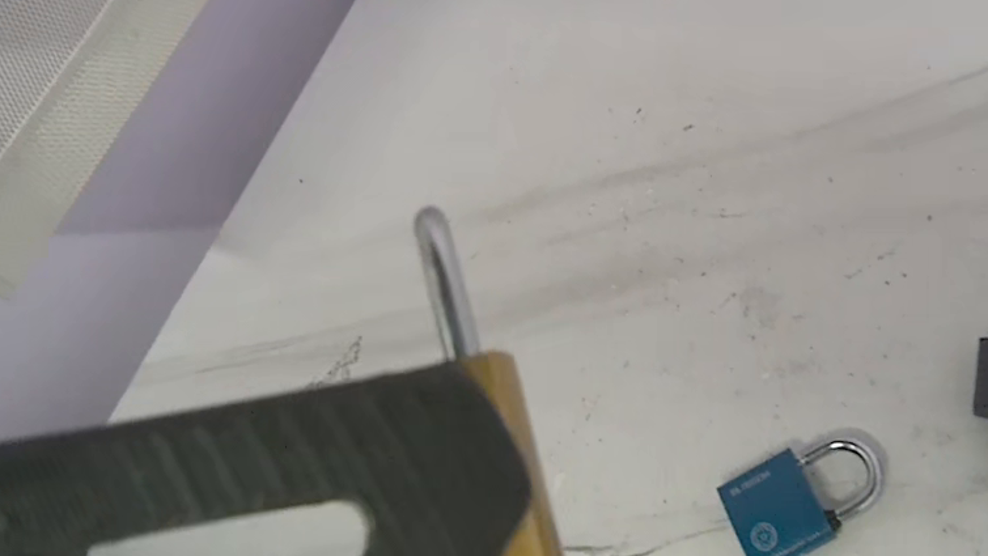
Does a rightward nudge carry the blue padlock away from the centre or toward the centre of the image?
Away from the centre.
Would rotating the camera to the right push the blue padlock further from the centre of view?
No.
